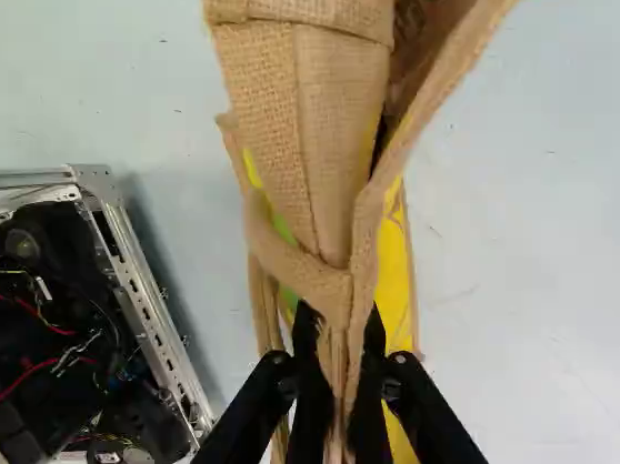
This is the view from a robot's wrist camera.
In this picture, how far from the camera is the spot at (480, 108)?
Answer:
37.1 centimeters
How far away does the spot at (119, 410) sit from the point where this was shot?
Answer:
43.3 centimeters
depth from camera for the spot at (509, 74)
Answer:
35.5 centimeters
